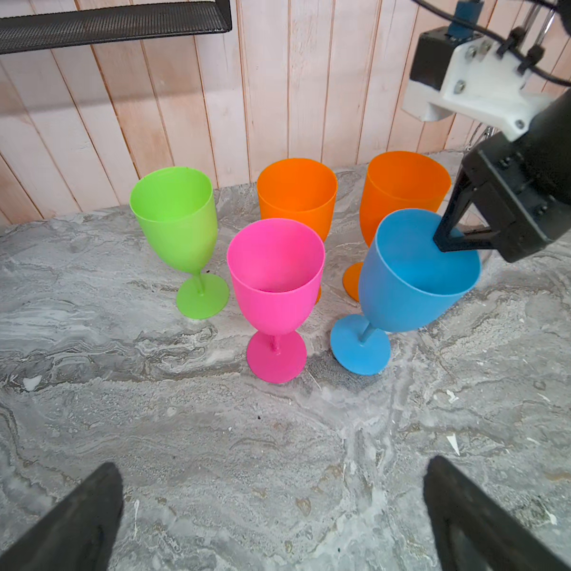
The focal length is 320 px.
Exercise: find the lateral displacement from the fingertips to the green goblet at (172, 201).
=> 109 mm left
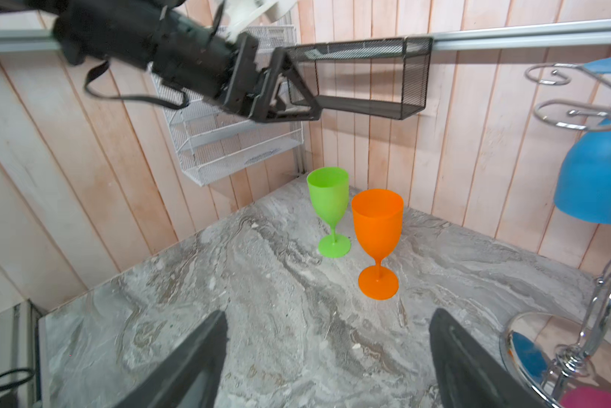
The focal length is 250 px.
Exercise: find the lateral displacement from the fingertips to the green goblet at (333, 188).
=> 16 mm right
